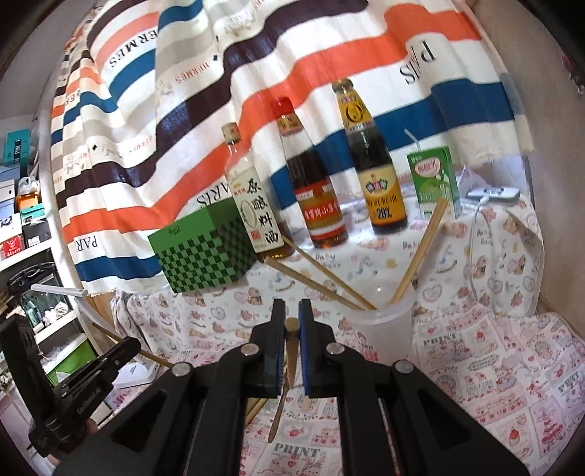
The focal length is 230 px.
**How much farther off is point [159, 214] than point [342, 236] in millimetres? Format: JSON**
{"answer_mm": 97}

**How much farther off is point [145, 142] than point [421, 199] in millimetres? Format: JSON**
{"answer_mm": 126}

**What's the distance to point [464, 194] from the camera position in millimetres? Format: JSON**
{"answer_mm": 306}

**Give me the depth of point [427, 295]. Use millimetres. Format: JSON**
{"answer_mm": 308}

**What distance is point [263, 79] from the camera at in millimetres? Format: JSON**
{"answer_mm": 320}

